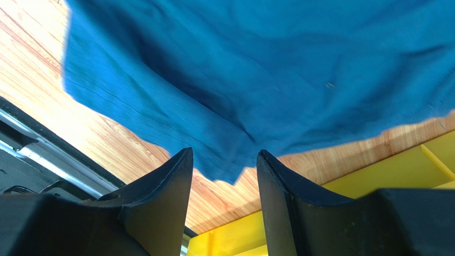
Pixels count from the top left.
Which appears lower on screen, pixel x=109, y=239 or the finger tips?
pixel x=109, y=239
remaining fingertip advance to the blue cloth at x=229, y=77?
0.058 metres
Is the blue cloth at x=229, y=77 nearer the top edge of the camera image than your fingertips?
yes
